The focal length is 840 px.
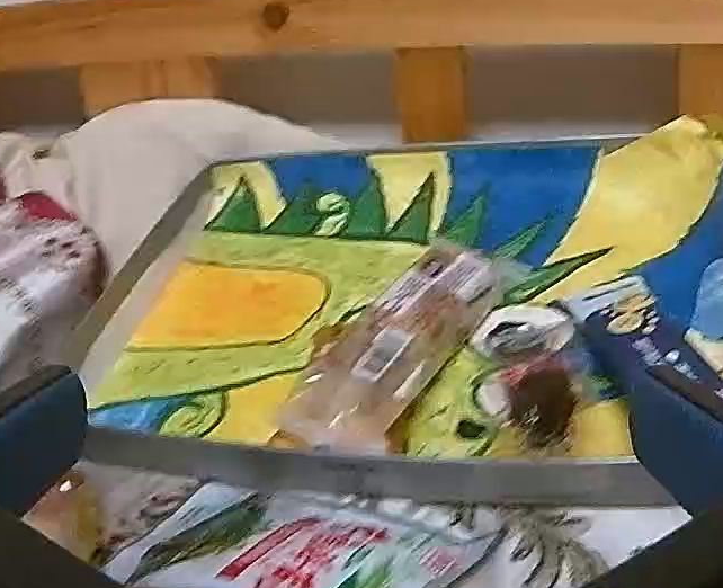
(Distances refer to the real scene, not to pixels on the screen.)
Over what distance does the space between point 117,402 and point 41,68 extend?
32.4 centimetres

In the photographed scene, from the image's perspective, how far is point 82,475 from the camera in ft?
1.307

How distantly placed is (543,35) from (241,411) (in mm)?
291

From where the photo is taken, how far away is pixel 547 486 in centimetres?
32.3

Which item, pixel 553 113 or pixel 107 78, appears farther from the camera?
pixel 107 78

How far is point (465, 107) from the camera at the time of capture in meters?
0.544

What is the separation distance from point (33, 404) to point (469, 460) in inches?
9.29

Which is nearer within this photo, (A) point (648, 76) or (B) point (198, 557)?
(B) point (198, 557)

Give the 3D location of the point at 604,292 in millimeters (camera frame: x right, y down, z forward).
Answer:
(125, 1, 423)

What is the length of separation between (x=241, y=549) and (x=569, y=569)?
125 millimetres

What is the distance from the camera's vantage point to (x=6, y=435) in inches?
4.15

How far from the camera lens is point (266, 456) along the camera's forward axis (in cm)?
36.3

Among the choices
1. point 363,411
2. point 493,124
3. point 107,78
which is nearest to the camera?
point 363,411

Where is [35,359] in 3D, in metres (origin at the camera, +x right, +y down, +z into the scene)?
(-0.189, 0.042, 0.466)

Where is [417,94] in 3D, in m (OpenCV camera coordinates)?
(0.037, -0.132, 0.547)

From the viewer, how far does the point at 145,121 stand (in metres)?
0.585

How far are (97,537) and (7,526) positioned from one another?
0.305 meters

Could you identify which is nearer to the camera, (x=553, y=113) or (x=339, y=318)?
(x=339, y=318)

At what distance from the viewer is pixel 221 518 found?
0.361 m

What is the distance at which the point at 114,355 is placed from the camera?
48.2cm

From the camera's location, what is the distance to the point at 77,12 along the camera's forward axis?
59.9 cm

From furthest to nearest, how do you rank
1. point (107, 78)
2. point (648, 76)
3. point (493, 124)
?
point (107, 78) > point (493, 124) > point (648, 76)

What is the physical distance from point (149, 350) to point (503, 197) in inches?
9.14
